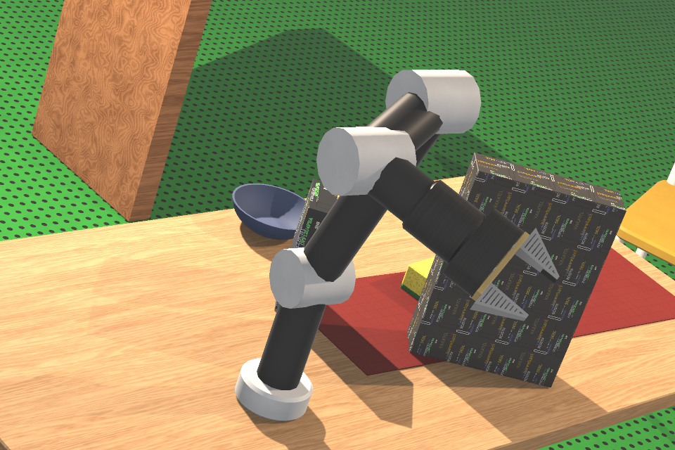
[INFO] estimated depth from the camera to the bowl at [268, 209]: 2.58 m.
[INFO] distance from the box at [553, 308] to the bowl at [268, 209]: 0.48 m.
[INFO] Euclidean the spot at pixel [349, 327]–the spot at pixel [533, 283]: 0.26 m.
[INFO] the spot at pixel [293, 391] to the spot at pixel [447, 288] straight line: 0.30 m.
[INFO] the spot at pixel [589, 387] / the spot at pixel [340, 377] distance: 0.39 m.
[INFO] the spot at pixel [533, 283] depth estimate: 2.30 m.
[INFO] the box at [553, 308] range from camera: 2.32 m.
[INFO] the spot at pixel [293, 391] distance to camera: 2.11 m.
